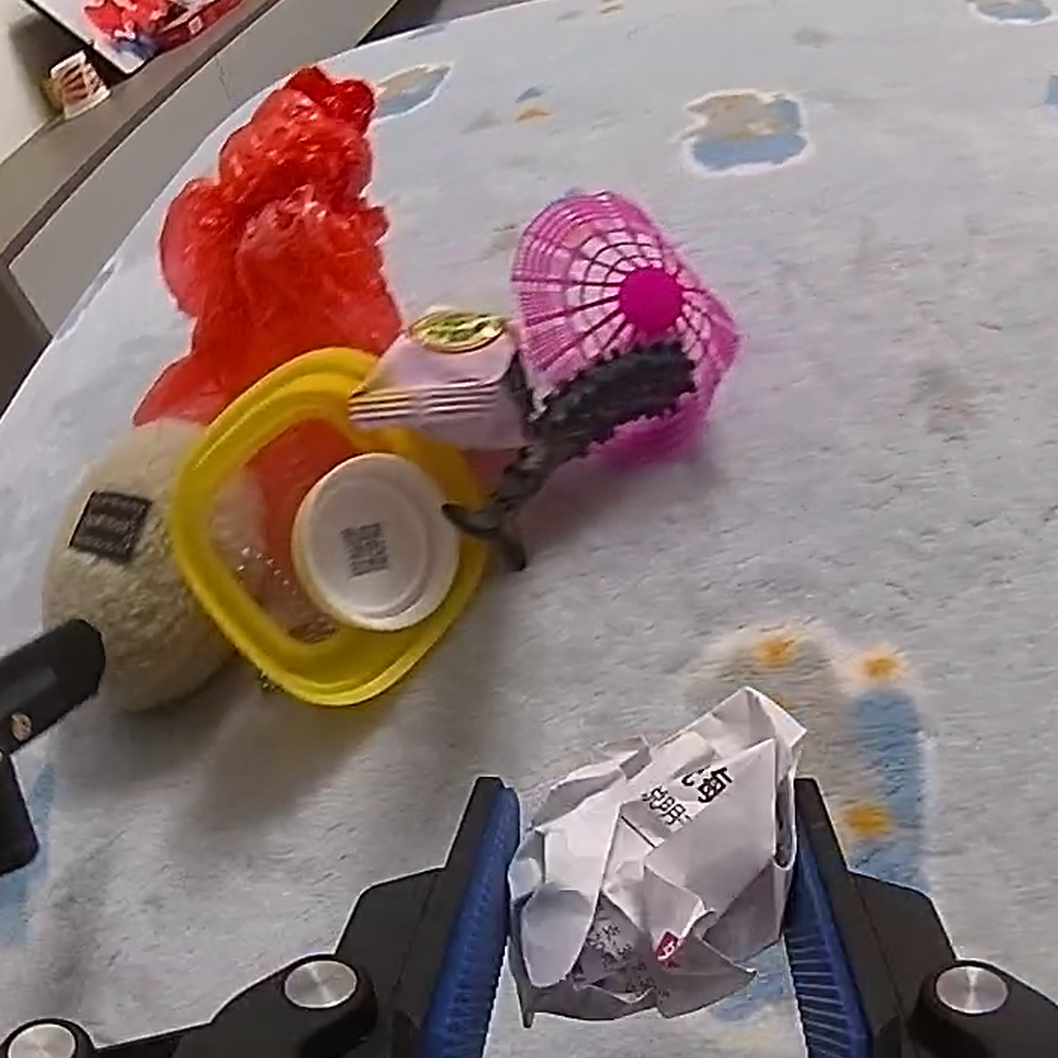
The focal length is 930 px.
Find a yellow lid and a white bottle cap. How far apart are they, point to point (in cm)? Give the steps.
Yellow lid: pixel (339, 668), depth ≈ 20.9 cm
White bottle cap: pixel (374, 540), depth ≈ 21.9 cm
Gap in the image plane ≈ 3.1 cm
Depth gap = 21.9 − 20.9 = 1.0 cm
Straight-line distance = √(gap in the image plane² + depth gap²) = √(3.1² + 1.0²) = 3.3 cm
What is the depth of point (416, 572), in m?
0.222
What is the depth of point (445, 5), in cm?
224.9
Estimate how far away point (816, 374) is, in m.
0.251
